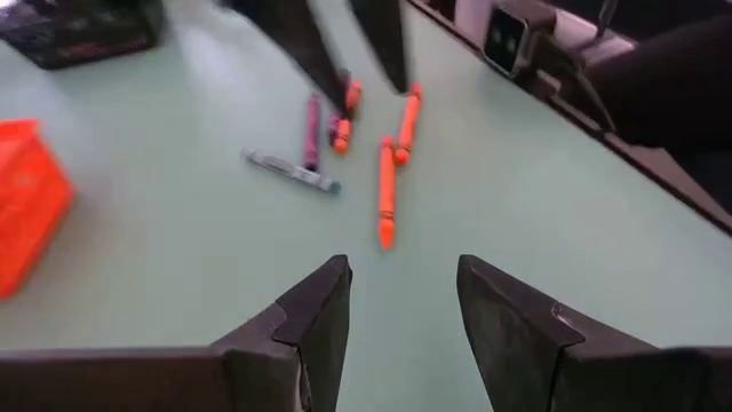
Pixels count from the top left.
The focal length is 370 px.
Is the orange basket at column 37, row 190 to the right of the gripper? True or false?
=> False
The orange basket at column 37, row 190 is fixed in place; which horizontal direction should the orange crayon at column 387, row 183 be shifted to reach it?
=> left
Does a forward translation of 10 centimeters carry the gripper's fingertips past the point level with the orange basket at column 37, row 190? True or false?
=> False
